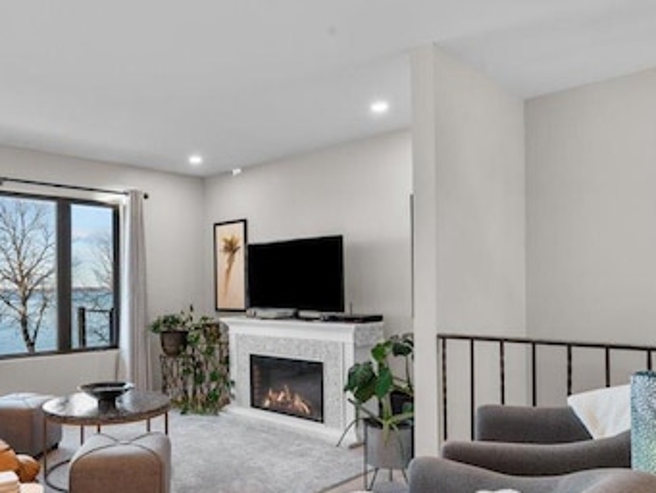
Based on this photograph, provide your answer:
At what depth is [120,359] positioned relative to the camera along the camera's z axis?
17.5ft

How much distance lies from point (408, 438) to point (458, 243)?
3.76ft

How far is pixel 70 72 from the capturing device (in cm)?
316

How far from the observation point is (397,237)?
477 centimetres

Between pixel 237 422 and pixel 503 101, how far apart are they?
3.34 m

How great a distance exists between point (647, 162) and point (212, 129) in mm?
2969

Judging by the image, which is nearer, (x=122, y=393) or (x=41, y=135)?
(x=122, y=393)

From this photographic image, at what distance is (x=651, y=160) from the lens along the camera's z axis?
3.79 m

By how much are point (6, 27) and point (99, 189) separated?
2.86 metres

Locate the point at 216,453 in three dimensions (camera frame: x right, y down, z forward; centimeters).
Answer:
(-84, 154, 394)

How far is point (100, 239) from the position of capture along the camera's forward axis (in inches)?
218

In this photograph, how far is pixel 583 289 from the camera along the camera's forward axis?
3.96 meters

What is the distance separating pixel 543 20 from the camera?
3031mm

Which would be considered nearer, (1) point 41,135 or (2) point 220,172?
(1) point 41,135

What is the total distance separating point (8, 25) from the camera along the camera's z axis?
2.55m

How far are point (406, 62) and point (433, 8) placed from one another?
0.61 m

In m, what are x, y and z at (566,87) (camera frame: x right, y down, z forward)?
(1.51, -1.02, 4.07)

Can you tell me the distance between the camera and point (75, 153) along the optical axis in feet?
16.5

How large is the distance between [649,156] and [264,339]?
316 cm

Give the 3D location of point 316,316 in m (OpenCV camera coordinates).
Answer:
(-0.13, 0.63, 4.89)

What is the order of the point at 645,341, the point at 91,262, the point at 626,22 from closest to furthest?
the point at 626,22, the point at 645,341, the point at 91,262

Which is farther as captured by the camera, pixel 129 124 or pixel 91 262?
pixel 91 262

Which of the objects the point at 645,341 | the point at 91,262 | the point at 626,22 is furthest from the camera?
the point at 91,262
